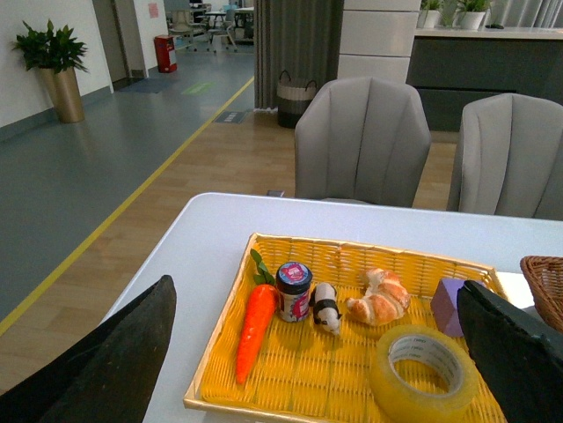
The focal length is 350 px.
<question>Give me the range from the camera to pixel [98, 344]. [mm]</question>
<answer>71</answer>
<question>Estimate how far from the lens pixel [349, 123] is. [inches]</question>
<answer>43.7</answer>
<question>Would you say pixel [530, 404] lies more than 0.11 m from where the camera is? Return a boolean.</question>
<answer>false</answer>
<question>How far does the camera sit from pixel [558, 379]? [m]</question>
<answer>0.067</answer>
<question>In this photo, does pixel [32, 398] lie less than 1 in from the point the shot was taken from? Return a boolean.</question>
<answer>false</answer>
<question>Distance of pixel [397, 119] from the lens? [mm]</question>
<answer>1055</answer>
